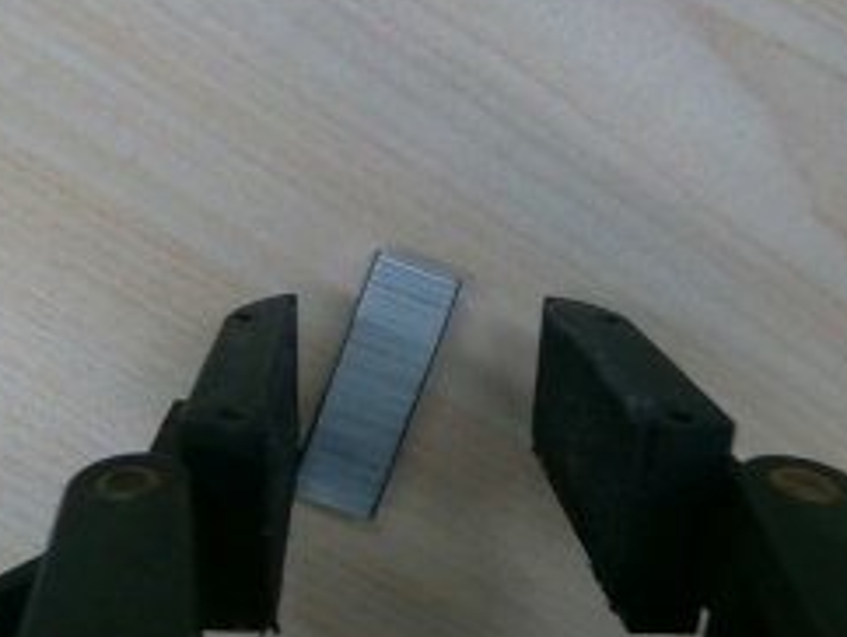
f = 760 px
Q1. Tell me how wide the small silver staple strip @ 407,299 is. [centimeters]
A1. 1.3

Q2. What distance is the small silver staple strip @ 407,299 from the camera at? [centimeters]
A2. 10.9

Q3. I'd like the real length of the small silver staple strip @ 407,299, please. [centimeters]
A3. 3.7

